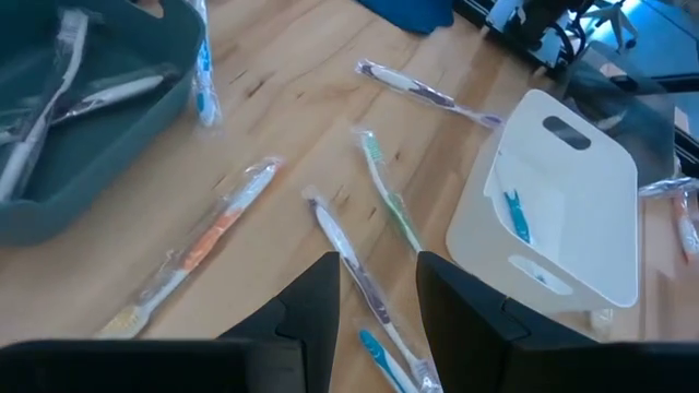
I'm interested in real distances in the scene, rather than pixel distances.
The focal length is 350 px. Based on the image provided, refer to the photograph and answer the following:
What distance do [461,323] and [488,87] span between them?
0.47 meters

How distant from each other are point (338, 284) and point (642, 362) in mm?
64

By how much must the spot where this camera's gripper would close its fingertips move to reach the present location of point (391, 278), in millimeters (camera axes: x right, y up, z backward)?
(24, -48, -191)

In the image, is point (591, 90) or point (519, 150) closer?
point (519, 150)

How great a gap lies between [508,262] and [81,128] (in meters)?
0.35

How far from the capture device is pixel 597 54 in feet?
1.68

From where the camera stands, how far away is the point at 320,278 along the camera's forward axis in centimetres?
8.3

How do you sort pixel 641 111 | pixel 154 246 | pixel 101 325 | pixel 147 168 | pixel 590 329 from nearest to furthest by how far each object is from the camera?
pixel 101 325 < pixel 154 246 < pixel 147 168 < pixel 590 329 < pixel 641 111

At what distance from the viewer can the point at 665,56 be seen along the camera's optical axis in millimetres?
2955

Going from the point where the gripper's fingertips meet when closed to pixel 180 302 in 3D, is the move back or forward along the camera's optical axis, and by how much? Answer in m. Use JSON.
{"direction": "forward", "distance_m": 0.130}

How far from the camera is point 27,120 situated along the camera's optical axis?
9.55 inches

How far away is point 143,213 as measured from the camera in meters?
0.26

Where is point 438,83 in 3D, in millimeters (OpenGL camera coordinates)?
(110, 148, -449)

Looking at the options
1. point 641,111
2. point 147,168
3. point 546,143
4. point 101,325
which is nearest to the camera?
point 101,325

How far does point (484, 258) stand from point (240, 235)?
0.20 meters

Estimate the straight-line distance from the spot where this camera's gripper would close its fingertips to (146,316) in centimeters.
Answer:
19.5

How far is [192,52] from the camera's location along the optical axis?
0.872 ft

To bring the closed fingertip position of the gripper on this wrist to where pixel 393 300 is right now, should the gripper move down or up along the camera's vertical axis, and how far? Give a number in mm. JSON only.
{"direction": "down", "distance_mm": 64}

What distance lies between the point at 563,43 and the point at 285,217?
0.52 m

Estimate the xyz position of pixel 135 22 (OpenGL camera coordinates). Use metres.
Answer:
(-0.175, 0.144, -0.284)

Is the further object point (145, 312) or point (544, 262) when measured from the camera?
point (544, 262)

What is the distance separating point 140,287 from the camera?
235mm

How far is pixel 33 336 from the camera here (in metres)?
0.21

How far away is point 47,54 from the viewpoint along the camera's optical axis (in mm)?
281

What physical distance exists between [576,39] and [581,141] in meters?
0.24

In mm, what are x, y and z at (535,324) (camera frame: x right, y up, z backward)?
(33, -22, -63)
